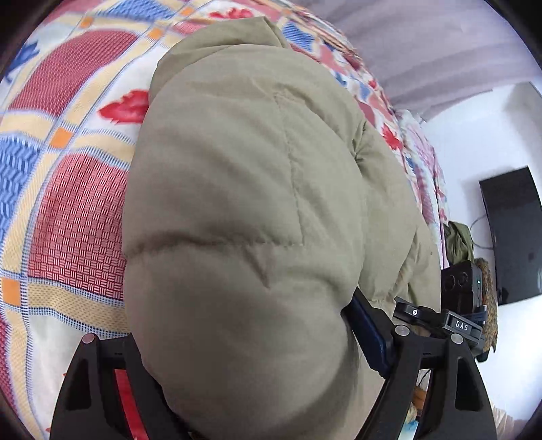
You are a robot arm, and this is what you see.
Q1. What's the depth of pixel 406,104 in this frame?
A1. roughly 0.86 m

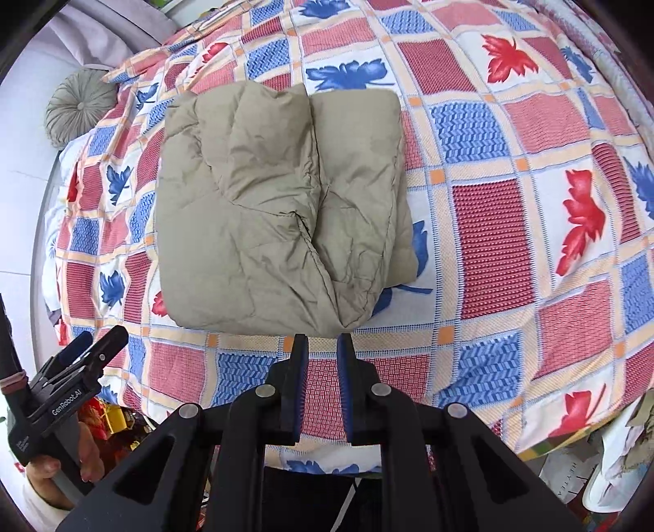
Q2. What's the depth of pixel 460,383 in this frame?
A2. roughly 0.22 m

